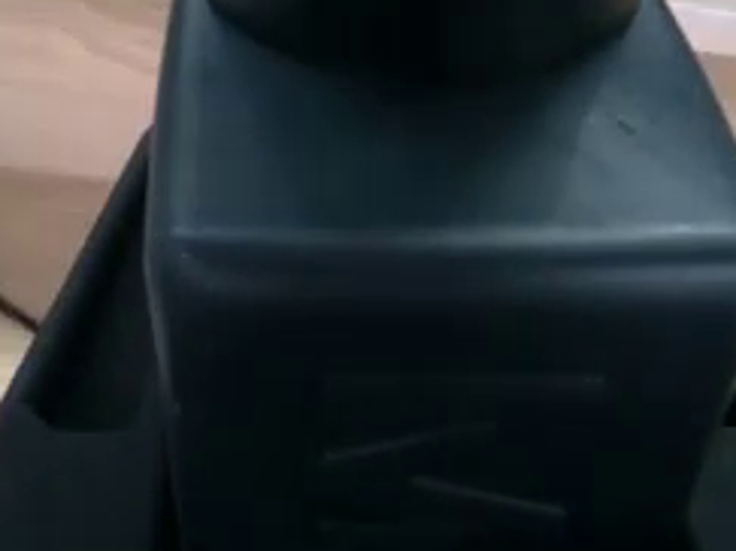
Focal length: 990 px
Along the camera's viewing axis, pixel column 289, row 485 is 3 inches out.
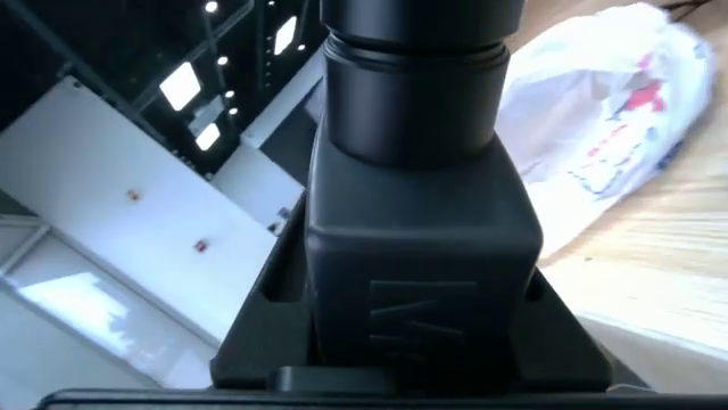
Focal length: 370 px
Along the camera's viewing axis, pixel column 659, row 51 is 16 inches out.
